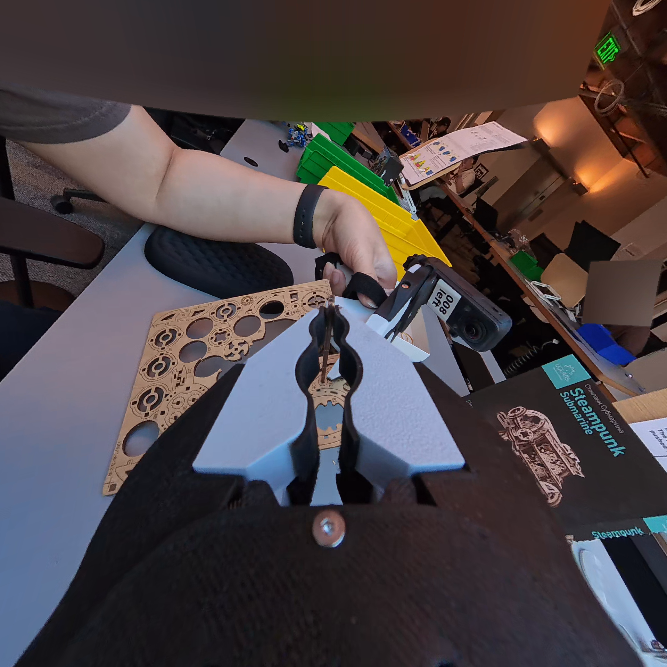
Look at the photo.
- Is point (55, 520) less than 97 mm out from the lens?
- No.
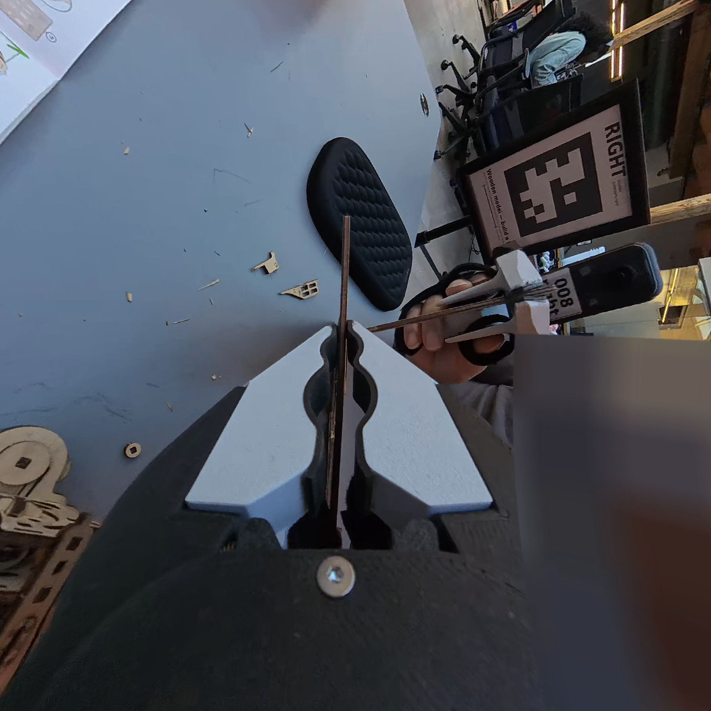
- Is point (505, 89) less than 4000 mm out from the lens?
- Yes.
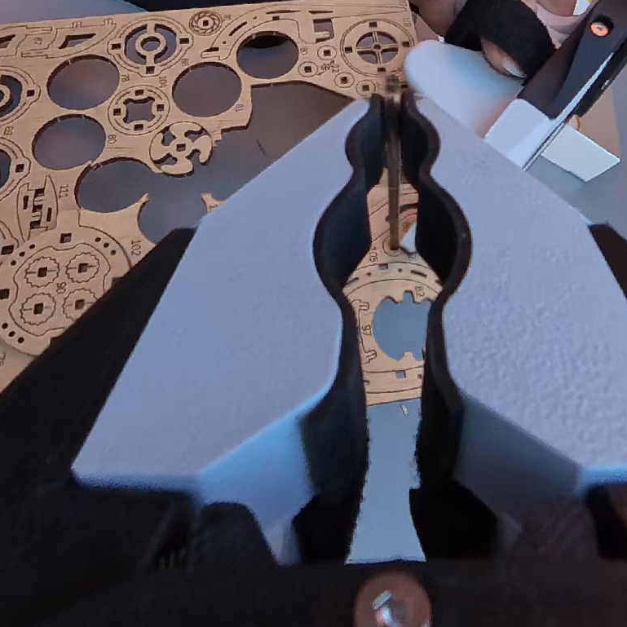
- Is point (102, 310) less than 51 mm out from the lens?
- No.
